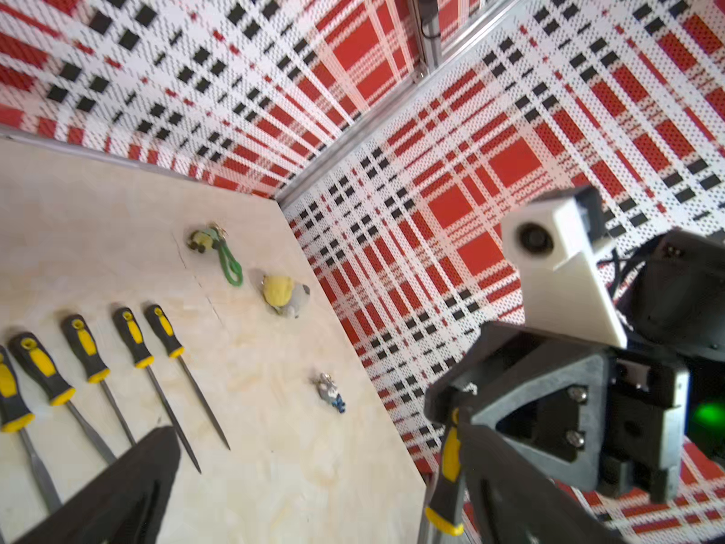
Operator: How far forward along the gripper's pointing direction does the handle at pixel (28, 350) sit relative to the gripper's fingertips?
Robot: 4.9 inches
Operator: am i left of the handle at pixel (28, 350)
Return a boolean.
Robot: False
